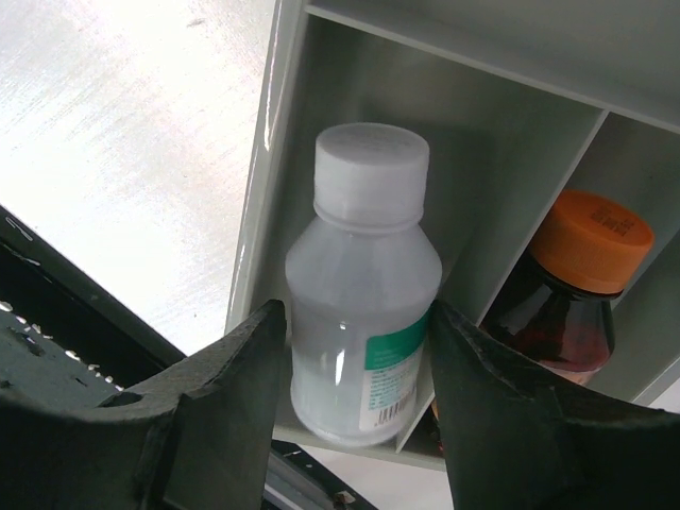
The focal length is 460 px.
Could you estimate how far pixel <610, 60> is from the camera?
approximately 4.6 in
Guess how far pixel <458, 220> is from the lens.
approximately 5.9 in
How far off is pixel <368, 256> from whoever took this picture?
approximately 4.6 in
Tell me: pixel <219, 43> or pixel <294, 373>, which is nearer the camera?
pixel <219, 43>
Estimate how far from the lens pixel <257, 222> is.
approximately 4.6 in
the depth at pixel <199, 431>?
approximately 2.7 in
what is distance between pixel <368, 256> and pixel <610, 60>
approximately 3.3 in
